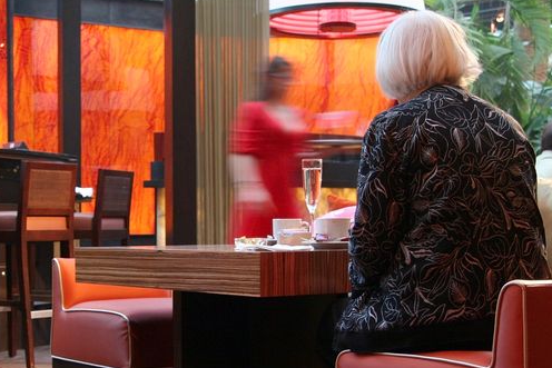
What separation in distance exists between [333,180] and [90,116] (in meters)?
3.04

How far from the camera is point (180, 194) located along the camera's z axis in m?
6.96

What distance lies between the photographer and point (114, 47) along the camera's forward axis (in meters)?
11.4

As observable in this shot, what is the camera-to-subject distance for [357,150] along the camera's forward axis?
8.65m

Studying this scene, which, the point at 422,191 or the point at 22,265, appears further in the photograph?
the point at 22,265

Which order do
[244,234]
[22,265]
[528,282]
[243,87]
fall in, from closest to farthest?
[528,282]
[244,234]
[22,265]
[243,87]

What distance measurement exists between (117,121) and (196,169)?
4.61 metres

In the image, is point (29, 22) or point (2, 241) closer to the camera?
point (2, 241)

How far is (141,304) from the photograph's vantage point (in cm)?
381

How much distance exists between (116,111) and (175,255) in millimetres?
8574

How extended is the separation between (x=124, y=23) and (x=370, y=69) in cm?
360

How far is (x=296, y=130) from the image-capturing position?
451 centimetres

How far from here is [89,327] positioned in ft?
12.2

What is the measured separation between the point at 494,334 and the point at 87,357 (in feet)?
6.07

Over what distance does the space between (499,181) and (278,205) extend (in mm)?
1901

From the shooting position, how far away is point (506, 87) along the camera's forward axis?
1324cm

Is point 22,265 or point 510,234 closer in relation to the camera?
point 510,234

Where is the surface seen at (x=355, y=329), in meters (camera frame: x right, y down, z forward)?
(0.20, 0.37, 2.62)

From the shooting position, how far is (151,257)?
3094mm

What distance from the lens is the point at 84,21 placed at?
11068mm

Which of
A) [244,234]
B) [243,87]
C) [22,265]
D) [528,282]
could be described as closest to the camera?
[528,282]

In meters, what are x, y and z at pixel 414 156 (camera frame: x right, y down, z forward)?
(0.34, -0.07, 2.60)

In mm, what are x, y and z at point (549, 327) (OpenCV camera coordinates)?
(613, 324, 2345)
